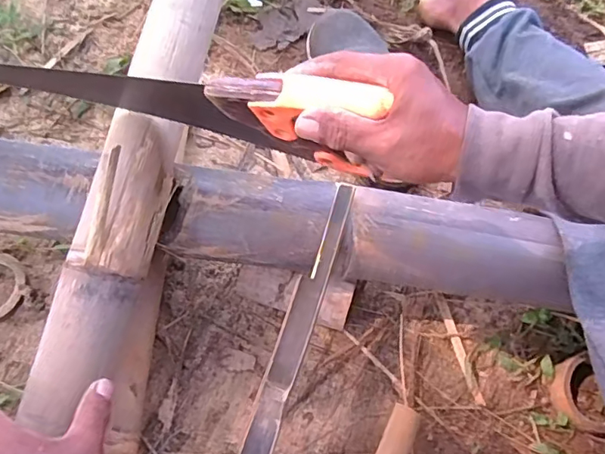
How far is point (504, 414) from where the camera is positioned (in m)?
0.578

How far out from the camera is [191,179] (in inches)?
20.48

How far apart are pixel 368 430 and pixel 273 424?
162mm

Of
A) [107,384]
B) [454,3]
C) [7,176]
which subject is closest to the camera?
[107,384]

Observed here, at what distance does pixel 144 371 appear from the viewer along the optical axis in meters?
0.544

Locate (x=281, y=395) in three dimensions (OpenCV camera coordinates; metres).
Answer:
(-0.018, 0.146, 0.453)

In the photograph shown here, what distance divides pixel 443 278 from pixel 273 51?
0.443 meters

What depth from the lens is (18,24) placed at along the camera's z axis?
79.1 cm

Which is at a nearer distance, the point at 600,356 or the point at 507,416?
the point at 600,356

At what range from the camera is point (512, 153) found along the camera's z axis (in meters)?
0.330

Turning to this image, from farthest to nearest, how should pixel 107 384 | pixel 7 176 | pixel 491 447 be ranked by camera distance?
pixel 491 447 → pixel 7 176 → pixel 107 384

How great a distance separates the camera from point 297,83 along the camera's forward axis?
36.5cm

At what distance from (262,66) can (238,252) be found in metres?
0.363

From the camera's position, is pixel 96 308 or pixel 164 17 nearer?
pixel 96 308

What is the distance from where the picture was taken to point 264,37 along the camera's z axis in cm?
79.1

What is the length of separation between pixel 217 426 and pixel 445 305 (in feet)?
0.969

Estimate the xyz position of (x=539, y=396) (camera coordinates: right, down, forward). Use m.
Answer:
(0.265, 0.190, 0.586)

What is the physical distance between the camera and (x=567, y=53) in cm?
63.2

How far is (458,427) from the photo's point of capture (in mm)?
569

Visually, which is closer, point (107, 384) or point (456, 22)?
point (107, 384)

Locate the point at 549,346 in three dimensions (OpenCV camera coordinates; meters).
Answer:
(0.285, 0.138, 0.605)

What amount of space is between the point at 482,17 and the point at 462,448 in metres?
0.560

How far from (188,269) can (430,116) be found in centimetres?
38.8
